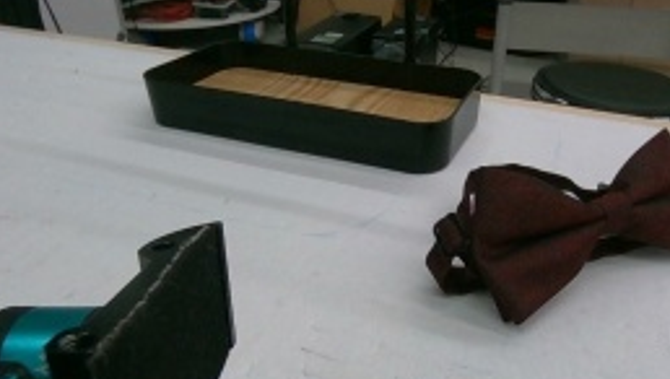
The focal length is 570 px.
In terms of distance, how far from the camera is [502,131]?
354mm

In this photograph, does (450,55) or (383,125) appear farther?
(450,55)

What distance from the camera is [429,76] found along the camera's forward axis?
0.377 m

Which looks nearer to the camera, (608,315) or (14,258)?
(608,315)

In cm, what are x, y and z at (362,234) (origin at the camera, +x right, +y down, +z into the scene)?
(1.3, 2.1, 25.5)

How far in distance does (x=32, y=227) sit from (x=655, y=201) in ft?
0.905

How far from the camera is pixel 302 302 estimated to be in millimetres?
216

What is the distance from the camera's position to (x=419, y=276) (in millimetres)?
226

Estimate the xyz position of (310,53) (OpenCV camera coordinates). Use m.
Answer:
(-0.016, -0.096, 0.410)

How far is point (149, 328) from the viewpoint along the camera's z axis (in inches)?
2.97

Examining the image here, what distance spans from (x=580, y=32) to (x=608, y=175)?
157.6cm

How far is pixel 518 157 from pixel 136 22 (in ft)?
8.933

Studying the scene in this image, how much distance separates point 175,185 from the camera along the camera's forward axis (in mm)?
302

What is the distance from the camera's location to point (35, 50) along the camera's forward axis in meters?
0.528

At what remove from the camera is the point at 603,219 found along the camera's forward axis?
20.6 centimetres

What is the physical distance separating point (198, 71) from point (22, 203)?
0.163m

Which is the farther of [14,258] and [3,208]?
[3,208]

